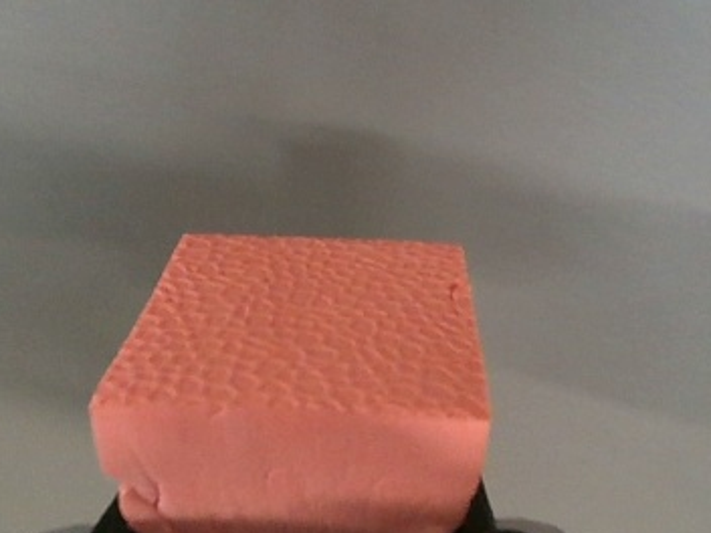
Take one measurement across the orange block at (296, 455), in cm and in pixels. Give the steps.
True span ≈ 5.5 cm
Edges: (99, 455), (483, 455)
Span in pixels = 483 − 99 = 384 px
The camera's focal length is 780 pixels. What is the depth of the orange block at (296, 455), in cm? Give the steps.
Depth = focal length × true span / span in pixels = 780 × 5.5 / 384 = 11.2 cm
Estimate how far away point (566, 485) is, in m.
0.264
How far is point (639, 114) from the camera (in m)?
0.209
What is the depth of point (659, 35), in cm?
20.0
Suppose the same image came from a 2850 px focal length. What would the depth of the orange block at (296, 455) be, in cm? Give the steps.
Depth = focal length × true span / span in pixels = 2850 × 5.5 / 384 = 40.8 cm
